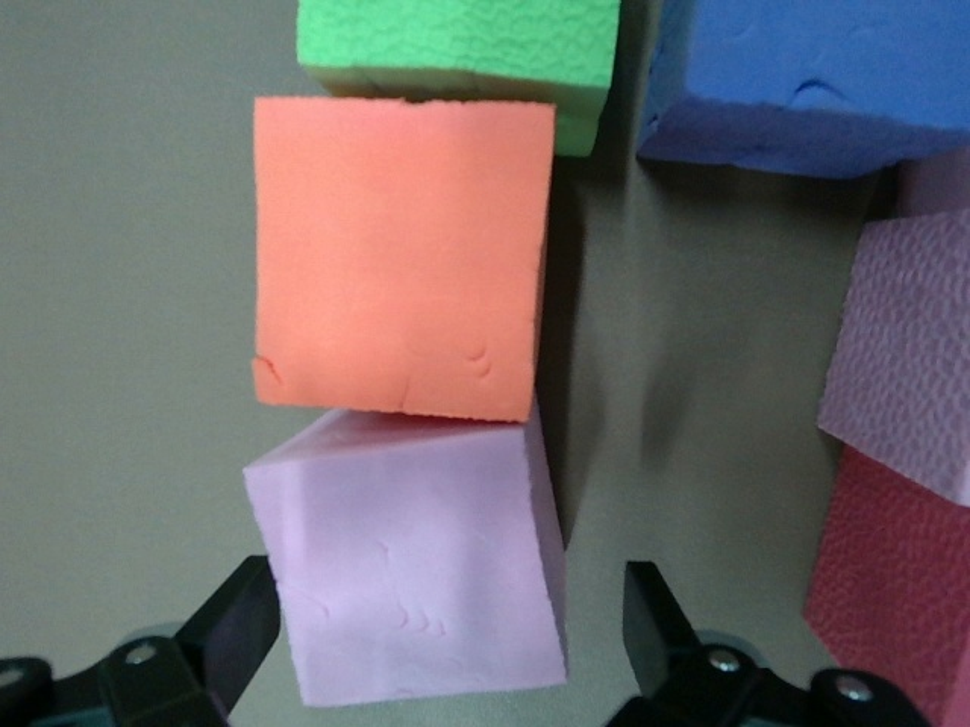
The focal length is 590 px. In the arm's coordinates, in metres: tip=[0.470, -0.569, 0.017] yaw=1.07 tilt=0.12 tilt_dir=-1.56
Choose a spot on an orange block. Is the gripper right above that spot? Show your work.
Orange block: pixel (402, 211)
Going straight down, the gripper lands at: (452, 591)
Error right in the picture ≈ -0.001 m
Error up in the picture ≈ 0.100 m
Picture right, in the arm's axes = (cos(yaw), sin(yaw)) = (cos(1.07), sin(1.07)) = (0.480, 0.877)
Picture up, in the arm's axes = (-sin(yaw), cos(yaw)) = (-0.877, 0.480)
Move = error right × picture right + error up × picture up = -0.001 × (0.480, 0.877) + 0.100 × (-0.877, 0.480) = (-0.088, 0.047) m
Goal = tip + move = (0.470, -0.569) + (-0.088, 0.047) = (0.382, -0.522) m
Length of the move = √((-0.088)² + 0.047²) = 0.100 m
Lined up (within 0.02 m)? 0.100 ≥ 0.02, so no
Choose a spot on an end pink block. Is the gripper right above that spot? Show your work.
End pink block: pixel (898, 390)
Going straight down, the gripper lands at: (452, 591)
Error right in the picture ≈ 0.108 m
Error up in the picture ≈ 0.058 m
Picture right, in the arm's axes = (cos(yaw), sin(yaw)) = (cos(1.07), sin(1.07)) = (0.480, 0.877)
Picture up, in the arm's axes = (-sin(yaw), cos(yaw)) = (-0.877, 0.480)
Move = error right × picture right + error up × picture up = 0.108 × (0.480, 0.877) + 0.058 × (-0.877, 0.480) = (0.001, 0.123) m
Goal = tip + move = (0.470, -0.569) + (0.001, 0.123) = (0.471, -0.446) m
Length of the move = √(0.001² + 0.123²) = 0.123 m
Lined up (within 0.02 m)? 0.123 ≥ 0.02, so no
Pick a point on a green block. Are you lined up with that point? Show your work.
Green block: pixel (547, 52)
Going straight down, the gripper lands at: (452, 591)
Error right in the picture ≈ 0.028 m
Error up in the picture ≈ 0.127 m
Picture right, in the arm's axes = (cos(yaw), sin(yaw)) = (cos(1.07), sin(1.07)) = (0.480, 0.877)
Picture up, in the arm's axes = (-sin(yaw), cos(yaw)) = (-0.877, 0.480)
Move = error right × picture right + error up × picture up = 0.028 × (0.480, 0.877) + 0.127 × (-0.877, 0.480) = (-0.098, 0.086) m
Goal = tip + move = (0.470, -0.569) + (-0.098, 0.086) = (0.372, -0.483) m
Length of the move = √((-0.098)² + 0.086²) = 0.130 m
Lined up (within 0.02 m)? 0.130 ≥ 0.02, so no
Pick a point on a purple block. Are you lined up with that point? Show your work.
Purple block: pixel (934, 185)
Going straight down, the gripper lands at: (452, 591)
Error right in the picture ≈ 0.119 m
Error up in the picture ≈ 0.106 m
Picture right, in the arm's axes = (cos(yaw), sin(yaw)) = (cos(1.07), sin(1.07)) = (0.480, 0.877)
Picture up, in the arm's axes = (-sin(yaw), cos(yaw)) = (-0.877, 0.480)
Move = error right × picture right + error up × picture up = 0.119 × (0.480, 0.877) + 0.106 × (-0.877, 0.480) = (-0.036, 0.155) m
Goal = tip + move = (0.470, -0.569) + (-0.036, 0.155) = (0.434, -0.414) m
Length of the move = √((-0.036)² + 0.155²) = 0.159 m
Lined up (within 0.02 m)? 0.159 ≥ 0.02, so no
